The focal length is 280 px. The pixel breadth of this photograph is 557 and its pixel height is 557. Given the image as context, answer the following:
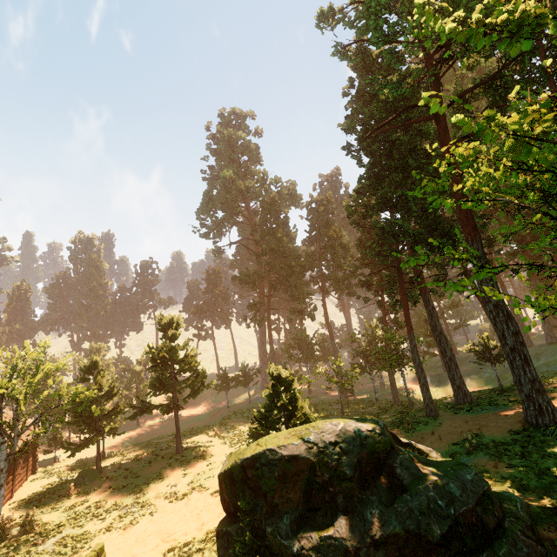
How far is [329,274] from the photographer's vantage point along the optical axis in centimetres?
4241

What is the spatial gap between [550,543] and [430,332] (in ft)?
121

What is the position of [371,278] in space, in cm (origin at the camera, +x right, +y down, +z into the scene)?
(1112, 5, 3341)

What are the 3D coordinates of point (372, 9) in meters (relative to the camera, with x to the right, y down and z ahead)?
(5.74, -16.53, 17.09)

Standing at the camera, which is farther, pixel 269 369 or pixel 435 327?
pixel 435 327

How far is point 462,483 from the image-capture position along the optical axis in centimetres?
718

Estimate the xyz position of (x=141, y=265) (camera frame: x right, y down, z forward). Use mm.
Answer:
(-36237, -3566, 73625)

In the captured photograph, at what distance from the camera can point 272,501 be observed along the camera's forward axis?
23.0 ft

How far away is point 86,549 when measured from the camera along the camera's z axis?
42.5ft

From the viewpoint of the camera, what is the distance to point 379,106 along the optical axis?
24.6 metres

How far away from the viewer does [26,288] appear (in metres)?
70.4

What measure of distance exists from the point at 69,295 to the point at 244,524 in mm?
81406

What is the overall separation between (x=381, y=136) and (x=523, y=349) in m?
18.5

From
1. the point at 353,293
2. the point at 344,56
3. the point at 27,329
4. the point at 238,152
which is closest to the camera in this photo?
the point at 344,56

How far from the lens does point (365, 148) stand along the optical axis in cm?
2519

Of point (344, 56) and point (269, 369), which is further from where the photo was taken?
point (344, 56)

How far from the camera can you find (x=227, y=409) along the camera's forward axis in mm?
37219

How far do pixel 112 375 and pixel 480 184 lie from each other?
2186 inches

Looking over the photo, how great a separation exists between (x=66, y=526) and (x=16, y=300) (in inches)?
2882

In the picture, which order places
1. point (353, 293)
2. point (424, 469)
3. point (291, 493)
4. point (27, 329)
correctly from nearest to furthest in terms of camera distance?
1. point (291, 493)
2. point (424, 469)
3. point (353, 293)
4. point (27, 329)

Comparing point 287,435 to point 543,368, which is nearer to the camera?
point 287,435

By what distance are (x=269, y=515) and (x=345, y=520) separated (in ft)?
6.29

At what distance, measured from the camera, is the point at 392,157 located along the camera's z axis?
937 inches
